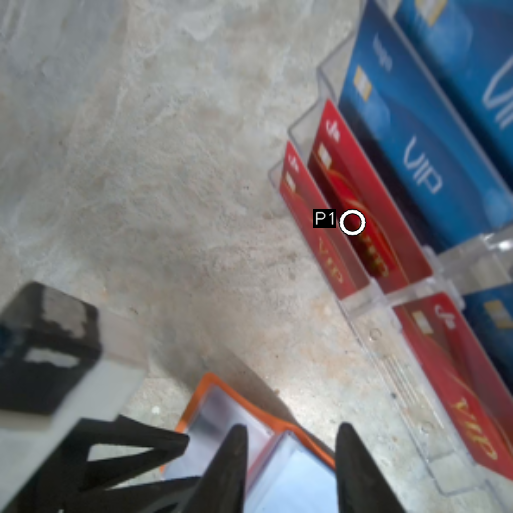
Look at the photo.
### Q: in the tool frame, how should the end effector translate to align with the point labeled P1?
Lining up the fingers on the point labeled P1 means moving them 37mm to the right and 42mm up.

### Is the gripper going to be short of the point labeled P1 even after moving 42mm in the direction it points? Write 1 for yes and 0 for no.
1

